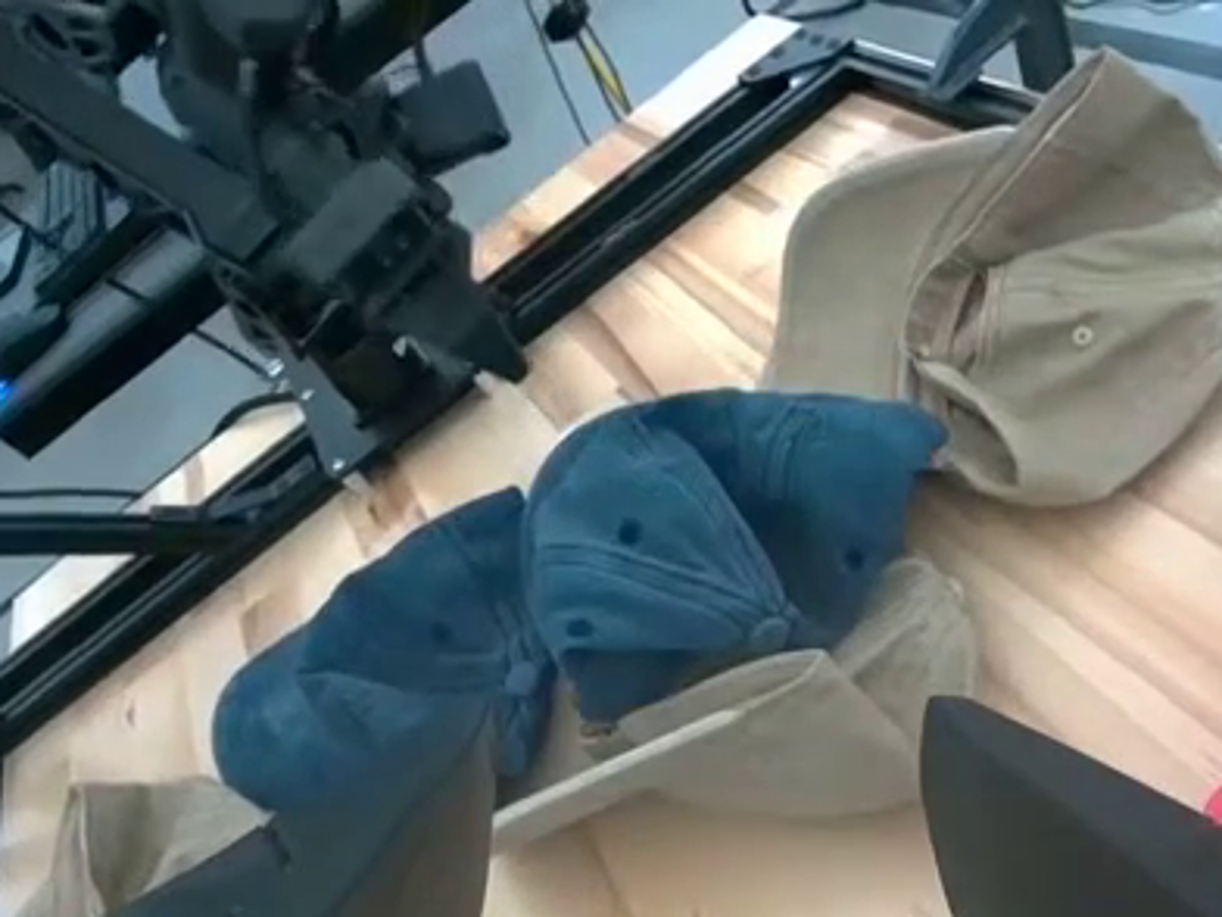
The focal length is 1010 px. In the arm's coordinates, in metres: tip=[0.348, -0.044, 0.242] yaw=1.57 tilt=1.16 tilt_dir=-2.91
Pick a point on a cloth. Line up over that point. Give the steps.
Cloth: at (715, 509)
Where the gripper would land: below the image
Error right in the image ≈ -0.048 m
Error up in the image ≈ 0.182 m
Image right, in the arm's axes = (cos(yaw), sin(yaw)) = (cos(1.57), sin(1.57)) = (0.001, 1.000)
Image up, in the arm's axes = (-sin(yaw), cos(yaw)) = (-1.000, 0.001)
Move = error right * image right + error up * image up = -0.048 * (0.001, 1.000) + 0.182 * (-1.000, 0.001) = (-0.182, -0.048) m
Target = tip + move = (0.348, -0.044) + (-0.182, -0.048) = (0.166, -0.092) m
Length of the move = sqrt((-0.182)^2 + (-0.048)^2) = 0.188 m
Lined up before moving (within 0.02 m)? 0.188 >= 0.02, so no
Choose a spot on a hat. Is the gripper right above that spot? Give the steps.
Hat: at (1008, 260)
Where the gripper would land: below the image
Error right in the image ≈ 0.077 m
Error up in the image ≈ 0.364 m
Image right, in the arm's axes = (cos(yaw), sin(yaw)) = (cos(1.57), sin(1.57)) = (0.001, 1.000)
Image up, in the arm's axes = (-sin(yaw), cos(yaw)) = (-1.000, 0.001)
Move = error right * image right + error up * image up = 0.077 * (0.001, 1.000) + 0.364 * (-1.000, 0.001) = (-0.364, 0.077) m
Target = tip + move = (0.348, -0.044) + (-0.364, 0.077) = (-0.016, 0.033) m
Length of the move = sqrt((-0.364)^2 + 0.077^2) = 0.372 m
Lined up (within 0.02 m)? 0.372 >= 0.02, so no
